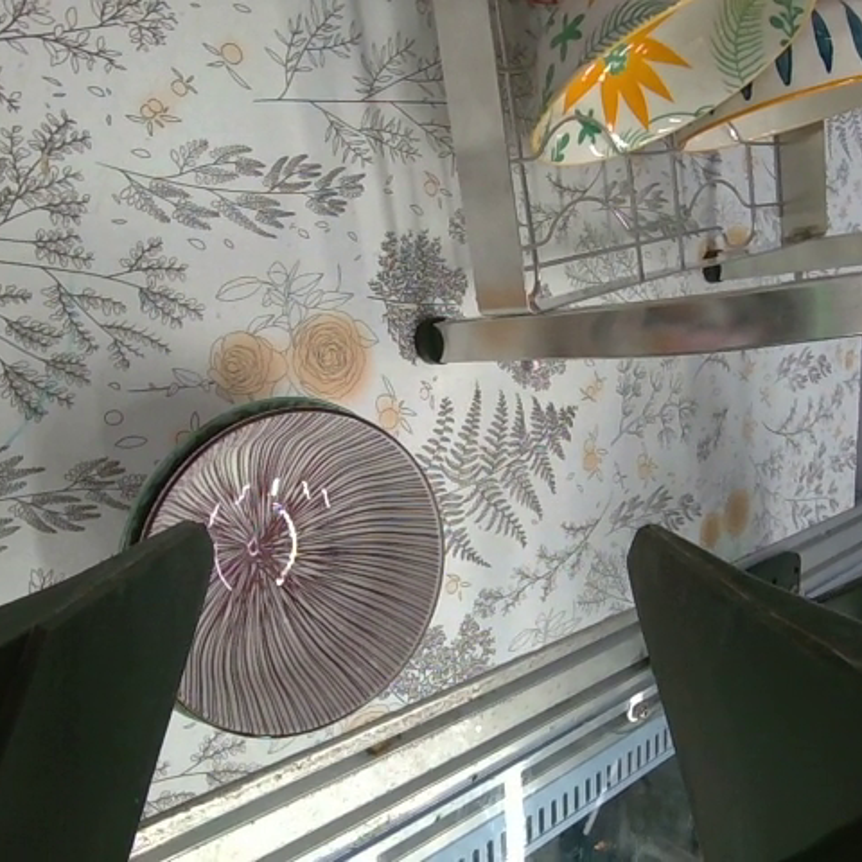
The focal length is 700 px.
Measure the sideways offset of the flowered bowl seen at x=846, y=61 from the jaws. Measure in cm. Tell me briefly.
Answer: Looks like 19.3 cm to the right.
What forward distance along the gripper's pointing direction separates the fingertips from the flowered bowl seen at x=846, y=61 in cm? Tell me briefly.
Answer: 25.3 cm or so.
